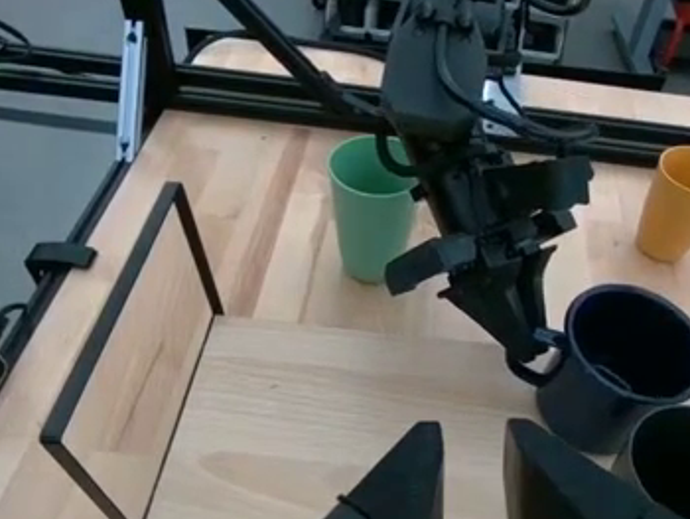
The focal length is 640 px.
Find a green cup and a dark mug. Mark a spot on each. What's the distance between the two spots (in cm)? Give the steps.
Green cup: at (373, 206), depth ≈ 53.7 cm
Dark mug: at (627, 366), depth ≈ 50.1 cm
Gap in the image plane ≈ 24.2 cm
Depth gap = 53.7 − 50.1 = 3.6 cm
Distance = √(gap in the image plane² + depth gap²) = √(24.2² + 3.6²) = 24.5 cm
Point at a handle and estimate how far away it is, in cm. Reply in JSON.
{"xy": [552, 336], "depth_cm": 44.4}
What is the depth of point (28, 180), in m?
1.937
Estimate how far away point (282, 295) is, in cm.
61.1
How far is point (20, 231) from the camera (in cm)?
179.6
